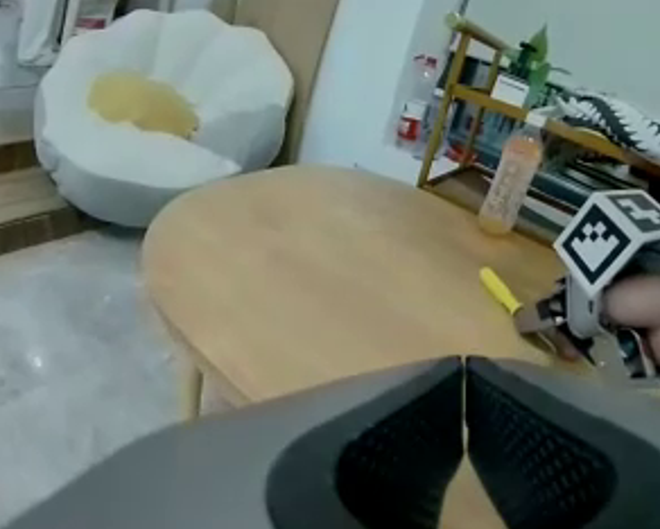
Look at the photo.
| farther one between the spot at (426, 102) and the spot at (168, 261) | The spot at (426, 102) |
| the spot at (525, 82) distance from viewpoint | 50.2 centimetres |
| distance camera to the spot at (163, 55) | 124.5 centimetres |
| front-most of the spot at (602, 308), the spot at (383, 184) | The spot at (602, 308) |
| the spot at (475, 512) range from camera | 20.9 centimetres |
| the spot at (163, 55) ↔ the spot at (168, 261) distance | 126.8 centimetres |
